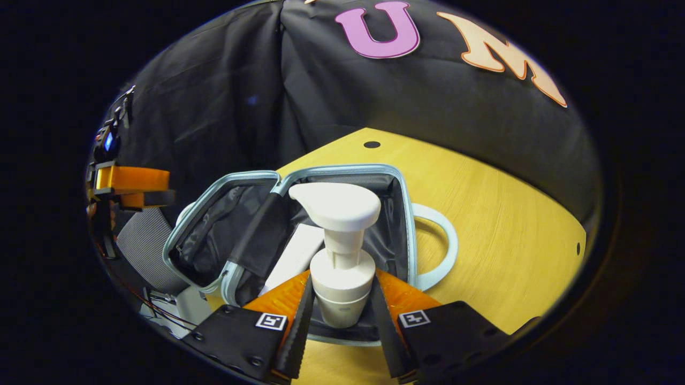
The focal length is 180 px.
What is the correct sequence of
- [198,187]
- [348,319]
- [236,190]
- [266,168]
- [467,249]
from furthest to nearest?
[266,168]
[198,187]
[236,190]
[467,249]
[348,319]

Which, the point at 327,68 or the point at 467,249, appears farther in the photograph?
the point at 327,68

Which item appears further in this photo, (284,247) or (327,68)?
(327,68)

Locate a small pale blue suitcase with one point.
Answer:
(406, 213)

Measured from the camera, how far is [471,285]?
0.577 ft

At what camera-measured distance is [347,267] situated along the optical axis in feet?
0.343

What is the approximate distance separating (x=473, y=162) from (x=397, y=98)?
1.054 ft

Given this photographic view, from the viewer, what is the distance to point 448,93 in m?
0.317

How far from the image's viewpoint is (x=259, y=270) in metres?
0.216

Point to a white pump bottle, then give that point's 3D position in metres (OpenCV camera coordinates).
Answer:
(340,251), at (-0.002, 0.036, 0.095)

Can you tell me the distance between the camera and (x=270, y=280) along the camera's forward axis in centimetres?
21.5

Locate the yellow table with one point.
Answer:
(508, 224)

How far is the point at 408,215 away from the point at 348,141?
428 mm

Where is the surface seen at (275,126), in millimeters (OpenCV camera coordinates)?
(-329, -393, 739)

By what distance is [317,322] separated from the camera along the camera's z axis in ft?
0.555

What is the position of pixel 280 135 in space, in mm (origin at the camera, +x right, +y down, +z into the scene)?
(-317, -352, 782)

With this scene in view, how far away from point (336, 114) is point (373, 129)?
7.45 inches

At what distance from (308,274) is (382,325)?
0.081m

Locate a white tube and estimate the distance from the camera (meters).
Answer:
(291,257), 0.243 meters

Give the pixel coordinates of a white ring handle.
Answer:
(444,251)

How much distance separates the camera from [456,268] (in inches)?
8.13

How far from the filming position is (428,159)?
0.434 meters
